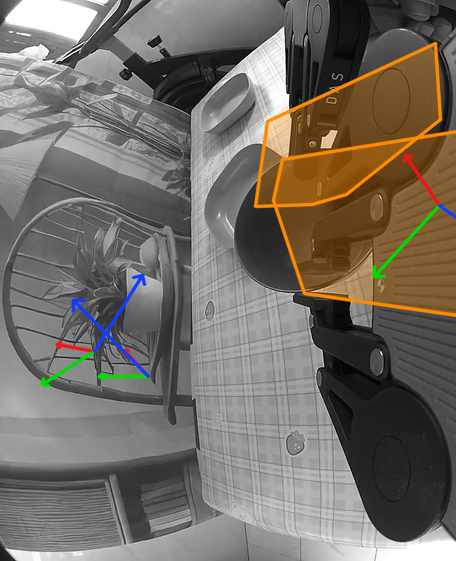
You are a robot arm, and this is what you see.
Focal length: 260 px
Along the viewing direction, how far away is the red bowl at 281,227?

Measured from the camera, the red bowl at 281,227 is 19.9 cm away.

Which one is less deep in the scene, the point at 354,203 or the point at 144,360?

Between the point at 354,203 and the point at 144,360, the one closer to the camera is the point at 354,203.

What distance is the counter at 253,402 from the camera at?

The counter at 253,402 has a depth from the camera of 30.4 cm.

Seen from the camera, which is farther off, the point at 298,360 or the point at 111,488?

From the camera's viewpoint, the farther of the point at 298,360 and the point at 111,488 is the point at 111,488.

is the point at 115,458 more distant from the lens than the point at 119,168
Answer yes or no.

No

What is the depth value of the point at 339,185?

Seen from the camera, the point at 339,185 lies at a depth of 7.6 cm.

